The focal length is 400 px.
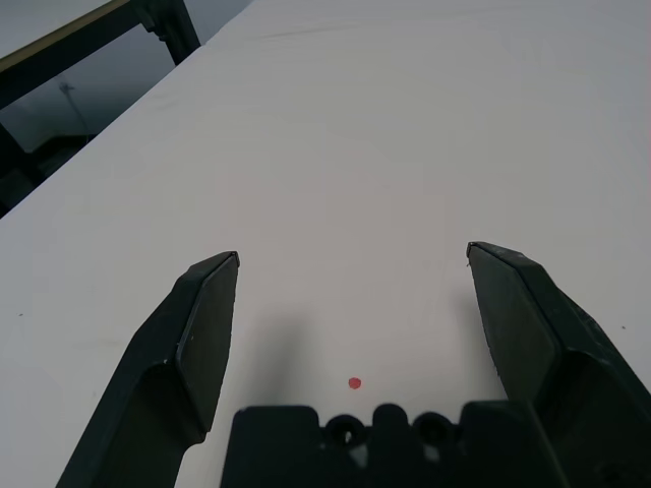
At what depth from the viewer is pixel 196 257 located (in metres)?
0.201

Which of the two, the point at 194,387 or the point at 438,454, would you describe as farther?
the point at 194,387

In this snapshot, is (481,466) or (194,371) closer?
(481,466)

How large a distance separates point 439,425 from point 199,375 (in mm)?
51

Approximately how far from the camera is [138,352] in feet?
0.257

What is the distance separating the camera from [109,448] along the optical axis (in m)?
0.063

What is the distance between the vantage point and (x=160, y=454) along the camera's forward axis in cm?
7.8

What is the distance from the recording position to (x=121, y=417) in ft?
0.219

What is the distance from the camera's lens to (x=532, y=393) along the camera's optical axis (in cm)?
8.4

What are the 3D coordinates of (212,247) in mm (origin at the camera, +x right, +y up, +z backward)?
(-58, -1, -205)

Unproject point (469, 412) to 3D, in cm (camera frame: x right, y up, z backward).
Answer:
(2.3, -2.7, -6.5)

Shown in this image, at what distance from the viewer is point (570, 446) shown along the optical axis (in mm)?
77

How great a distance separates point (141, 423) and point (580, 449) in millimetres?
81

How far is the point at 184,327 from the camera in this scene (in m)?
0.084

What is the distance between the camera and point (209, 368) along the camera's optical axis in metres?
0.093

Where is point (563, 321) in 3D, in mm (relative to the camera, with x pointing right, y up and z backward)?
(47, -15, -80)

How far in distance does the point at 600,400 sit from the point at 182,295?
0.282ft

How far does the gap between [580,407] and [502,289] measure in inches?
1.31

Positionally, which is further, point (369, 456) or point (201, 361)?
point (201, 361)

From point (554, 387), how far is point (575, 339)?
0.011 m
